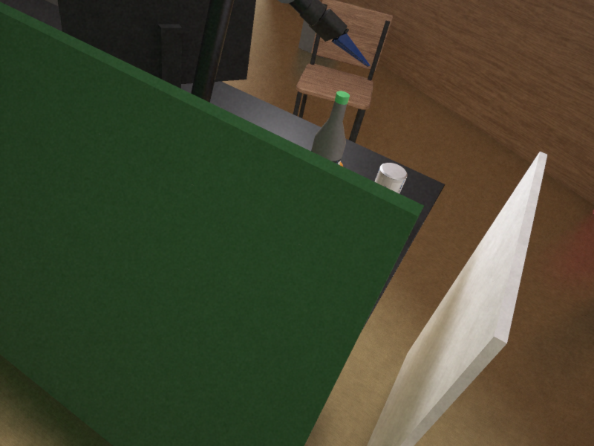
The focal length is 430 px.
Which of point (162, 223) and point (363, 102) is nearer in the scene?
point (162, 223)

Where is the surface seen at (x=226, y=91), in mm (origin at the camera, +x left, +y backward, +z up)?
(248, -1516, 459)

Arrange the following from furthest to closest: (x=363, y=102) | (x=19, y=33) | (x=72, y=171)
1. (x=363, y=102)
2. (x=72, y=171)
3. (x=19, y=33)

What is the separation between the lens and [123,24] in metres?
1.071

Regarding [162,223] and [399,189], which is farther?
[399,189]

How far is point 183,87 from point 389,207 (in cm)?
126.7

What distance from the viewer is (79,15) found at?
1010mm

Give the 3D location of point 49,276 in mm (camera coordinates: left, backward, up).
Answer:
(512, -896, -110)

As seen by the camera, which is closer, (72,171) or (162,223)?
(162,223)

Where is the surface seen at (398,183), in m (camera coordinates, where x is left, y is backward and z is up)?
(-0.261, -1.117, 0.100)

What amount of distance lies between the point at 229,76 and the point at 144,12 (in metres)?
0.308

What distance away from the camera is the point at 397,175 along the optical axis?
111.6 cm

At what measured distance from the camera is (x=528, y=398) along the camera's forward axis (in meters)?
1.768

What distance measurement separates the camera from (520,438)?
1630 mm

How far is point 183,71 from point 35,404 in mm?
1152

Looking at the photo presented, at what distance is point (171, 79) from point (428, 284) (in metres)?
1.547

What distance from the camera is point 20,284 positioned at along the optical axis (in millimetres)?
1014

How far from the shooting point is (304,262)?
0.488 metres

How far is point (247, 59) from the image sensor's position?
4.325 feet

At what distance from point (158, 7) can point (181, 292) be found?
79.5cm

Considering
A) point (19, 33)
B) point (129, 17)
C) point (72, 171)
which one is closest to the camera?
point (19, 33)

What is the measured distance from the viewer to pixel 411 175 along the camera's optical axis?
1.341 metres

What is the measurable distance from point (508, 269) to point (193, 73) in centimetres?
97.6
